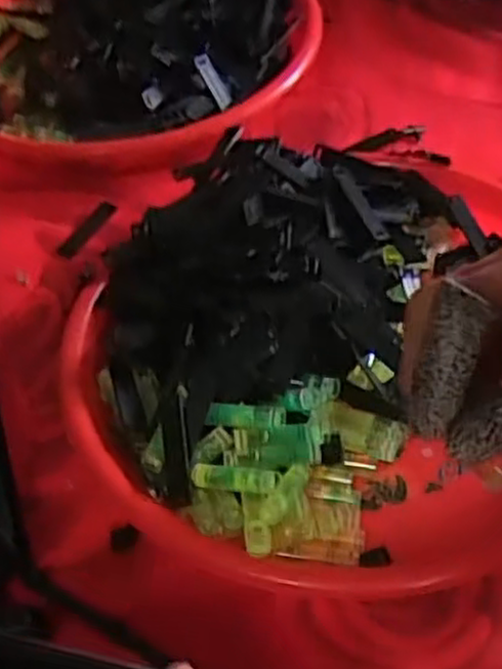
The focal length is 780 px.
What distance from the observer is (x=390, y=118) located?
503 mm

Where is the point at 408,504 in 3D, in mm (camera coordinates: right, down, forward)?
(68, 73, 328)

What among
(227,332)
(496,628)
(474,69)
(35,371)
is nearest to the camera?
(496,628)

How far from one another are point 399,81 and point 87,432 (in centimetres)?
32.3

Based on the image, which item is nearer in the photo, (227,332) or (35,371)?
(227,332)

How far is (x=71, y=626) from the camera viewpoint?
31.0 centimetres

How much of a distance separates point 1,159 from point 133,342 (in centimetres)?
18.7

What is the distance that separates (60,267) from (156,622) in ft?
0.712

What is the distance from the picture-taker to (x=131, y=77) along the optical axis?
1.662 ft

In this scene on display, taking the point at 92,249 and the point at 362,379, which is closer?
the point at 362,379

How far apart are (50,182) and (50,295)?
0.082 m

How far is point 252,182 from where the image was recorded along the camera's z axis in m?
0.393

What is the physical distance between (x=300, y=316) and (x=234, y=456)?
0.073 meters

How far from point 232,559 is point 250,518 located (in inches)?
0.72

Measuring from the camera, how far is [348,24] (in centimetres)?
57.7

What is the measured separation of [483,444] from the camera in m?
0.246

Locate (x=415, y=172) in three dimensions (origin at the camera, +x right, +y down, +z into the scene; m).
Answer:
(0.088, -0.085, 0.431)

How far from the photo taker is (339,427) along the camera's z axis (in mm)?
339

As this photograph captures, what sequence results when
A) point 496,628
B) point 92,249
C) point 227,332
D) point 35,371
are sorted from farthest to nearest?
1. point 92,249
2. point 35,371
3. point 227,332
4. point 496,628

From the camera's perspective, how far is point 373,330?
1.165 ft

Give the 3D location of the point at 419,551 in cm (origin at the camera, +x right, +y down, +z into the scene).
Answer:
(6.8, 8.8, 30.5)

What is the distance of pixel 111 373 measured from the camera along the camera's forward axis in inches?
13.88

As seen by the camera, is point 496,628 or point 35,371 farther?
point 35,371
